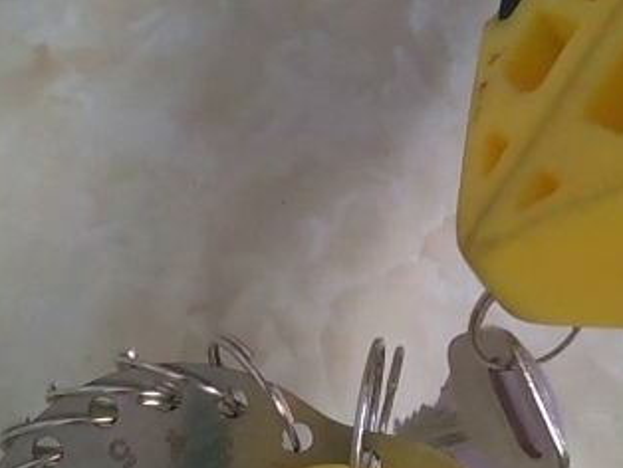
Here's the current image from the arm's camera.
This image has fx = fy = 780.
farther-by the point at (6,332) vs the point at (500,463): 7 cm
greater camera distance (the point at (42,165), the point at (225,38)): The point at (225,38)
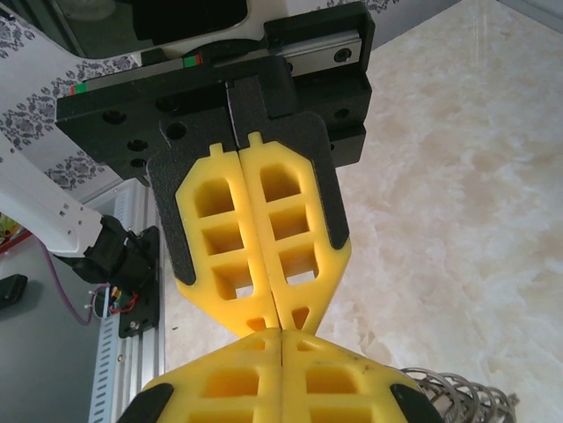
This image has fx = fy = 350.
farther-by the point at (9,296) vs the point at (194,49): 57 cm
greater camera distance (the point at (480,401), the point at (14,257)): The point at (14,257)
